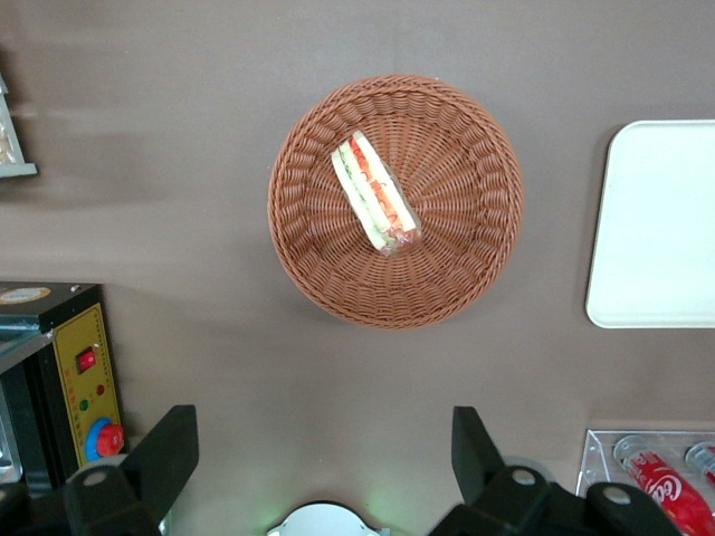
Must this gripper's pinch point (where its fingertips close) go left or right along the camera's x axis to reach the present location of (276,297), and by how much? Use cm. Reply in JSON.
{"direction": "left", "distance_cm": 10.2}

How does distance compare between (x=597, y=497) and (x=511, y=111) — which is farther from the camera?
(x=511, y=111)

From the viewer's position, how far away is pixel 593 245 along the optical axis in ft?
1.832

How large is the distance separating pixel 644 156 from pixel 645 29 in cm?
14.0

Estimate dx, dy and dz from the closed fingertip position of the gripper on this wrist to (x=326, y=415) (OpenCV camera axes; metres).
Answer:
(-0.038, 0.159, 0.481)

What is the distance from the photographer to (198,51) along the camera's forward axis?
50.5 centimetres

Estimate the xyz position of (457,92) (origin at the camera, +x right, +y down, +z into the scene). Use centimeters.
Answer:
(10.2, -19.2, 45.6)

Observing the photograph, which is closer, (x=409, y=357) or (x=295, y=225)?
(x=295, y=225)

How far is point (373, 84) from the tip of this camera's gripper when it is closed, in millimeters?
388

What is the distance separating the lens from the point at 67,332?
1.710ft

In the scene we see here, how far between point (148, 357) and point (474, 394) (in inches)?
18.71

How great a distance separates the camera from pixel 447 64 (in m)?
0.501

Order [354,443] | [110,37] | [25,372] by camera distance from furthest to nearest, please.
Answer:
[354,443] > [110,37] > [25,372]

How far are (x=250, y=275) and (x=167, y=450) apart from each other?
470 millimetres

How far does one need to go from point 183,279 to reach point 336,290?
21.4 cm

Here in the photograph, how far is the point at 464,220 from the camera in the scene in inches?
21.26

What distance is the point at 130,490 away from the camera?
10.1 centimetres

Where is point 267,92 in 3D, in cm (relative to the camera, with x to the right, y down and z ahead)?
(-11.1, -21.7, 51.5)

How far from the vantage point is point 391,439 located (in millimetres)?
653

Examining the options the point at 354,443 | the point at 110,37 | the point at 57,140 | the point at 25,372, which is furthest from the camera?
the point at 354,443

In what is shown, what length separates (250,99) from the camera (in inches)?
20.39

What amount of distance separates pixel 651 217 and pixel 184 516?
2.706ft

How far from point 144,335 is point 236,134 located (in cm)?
31.3

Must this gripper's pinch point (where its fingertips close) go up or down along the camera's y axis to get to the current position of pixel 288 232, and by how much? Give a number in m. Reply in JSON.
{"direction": "up", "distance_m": 0.101}

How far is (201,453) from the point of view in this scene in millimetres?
670

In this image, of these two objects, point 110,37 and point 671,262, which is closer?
point 110,37

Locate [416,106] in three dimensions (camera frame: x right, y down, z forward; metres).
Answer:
(0.062, -0.188, 0.486)
